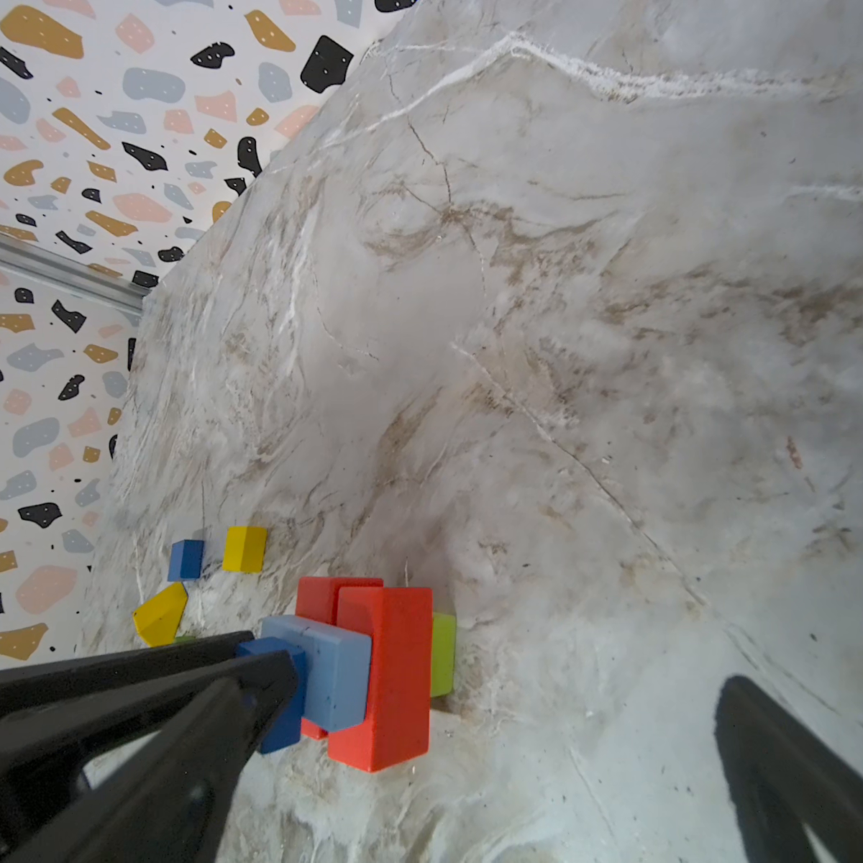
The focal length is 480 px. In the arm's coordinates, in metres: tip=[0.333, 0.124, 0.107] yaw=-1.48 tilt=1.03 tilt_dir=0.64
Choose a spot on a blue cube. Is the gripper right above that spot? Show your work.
Blue cube: pixel (187, 552)
Going straight down, the gripper lands at: (661, 666)
Offset right in the picture ≈ -0.390 m
Offset up in the picture ≈ 0.065 m
Picture right, in the arm's axes = (cos(yaw), sin(yaw)) = (cos(-1.48), sin(-1.48)) = (0.091, -0.996)
Picture up, in the arm's axes = (-sin(yaw), cos(yaw)) = (0.996, 0.091)
Move = offset right × picture right + offset up × picture up = -0.390 × (0.091, -0.996) + 0.065 × (0.996, 0.091) = (0.029, 0.394) m
New position = tip + move = (0.333, 0.124) + (0.029, 0.394) = (0.362, 0.518) m
Length of the move = √(0.029² + 0.394²) = 0.395 m
Lined up (within 0.02 m)? 0.395 ≥ 0.02, so no
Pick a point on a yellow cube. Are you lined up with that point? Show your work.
Yellow cube: pixel (244, 546)
Going straight down, the gripper lands at: (661, 666)
Offset right in the picture ≈ -0.279 m
Offset up in the picture ≈ 0.059 m
Picture right, in the arm's axes = (cos(yaw), sin(yaw)) = (cos(-1.48), sin(-1.48)) = (0.091, -0.996)
Picture up, in the arm's axes = (-sin(yaw), cos(yaw)) = (0.996, 0.091)
Move = offset right × picture right + offset up × picture up = -0.279 × (0.091, -0.996) + 0.059 × (0.996, 0.091) = (0.033, 0.283) m
New position = tip + move = (0.333, 0.124) + (0.033, 0.283) = (0.366, 0.407) m
Length of the move = √(0.033² + 0.283²) = 0.285 m
Lined up (within 0.02 m)? 0.285 ≥ 0.02, so no
